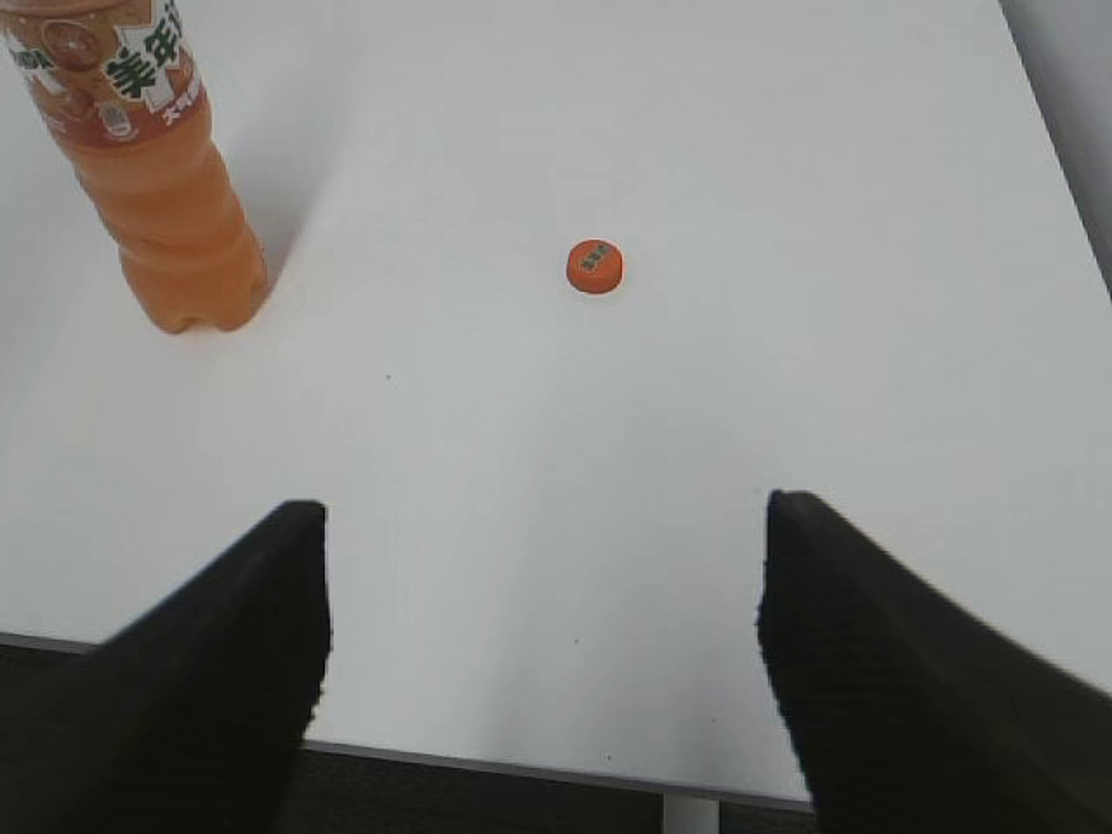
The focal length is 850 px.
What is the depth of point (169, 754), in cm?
7.2
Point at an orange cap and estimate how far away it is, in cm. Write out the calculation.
Position in the image: (596, 264)
Edge pixels: (569, 266), (622, 266)
Size in the image = 622 - 569 = 53 px
True size ≈ 2.8 cm
Distance = focal length · true size / size in the image = 850 · 2.8 / 53 = 44.9 cm
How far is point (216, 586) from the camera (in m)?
0.092
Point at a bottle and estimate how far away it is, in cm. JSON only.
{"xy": [106, 65], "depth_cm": 30.6}
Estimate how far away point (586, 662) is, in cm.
33.3
